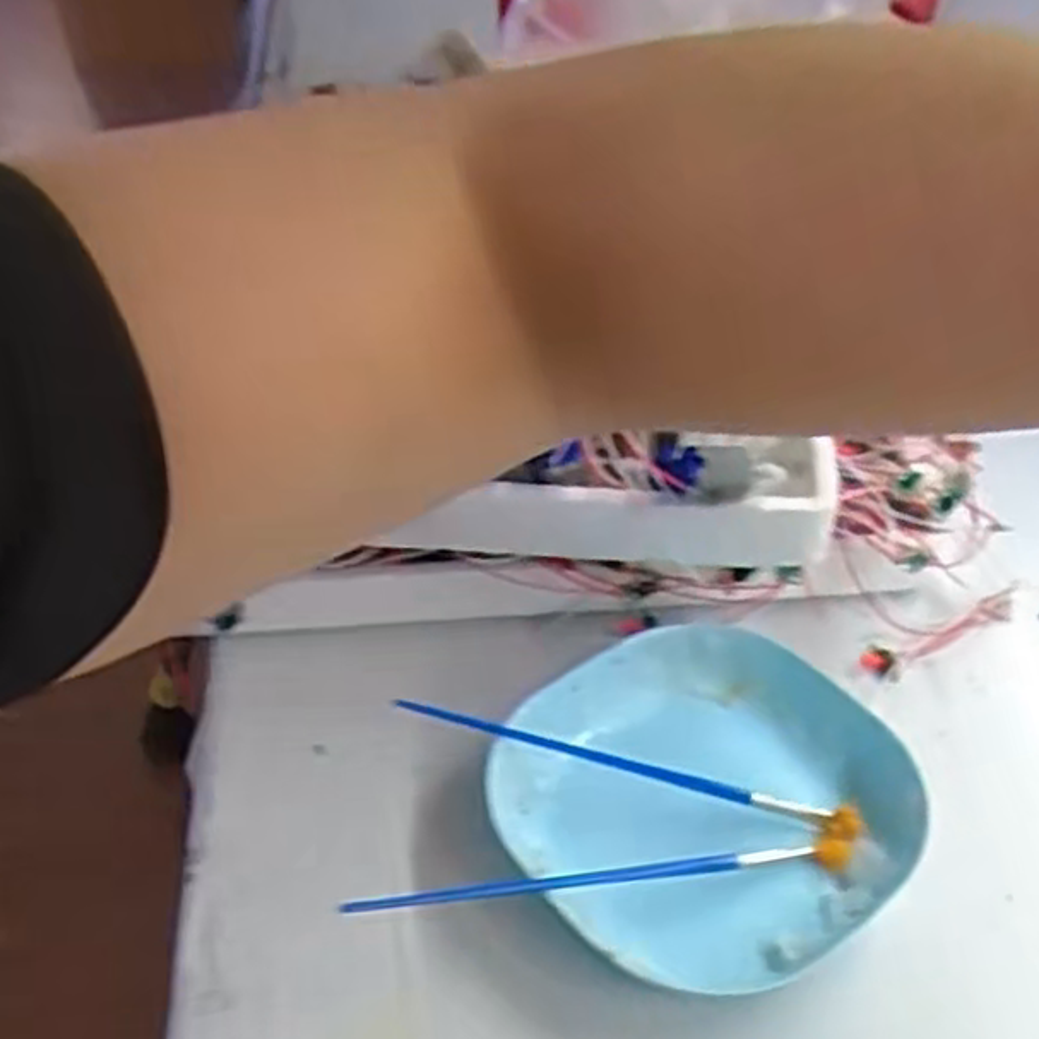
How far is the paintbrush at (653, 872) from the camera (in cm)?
36.1
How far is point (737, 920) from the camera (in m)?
0.381
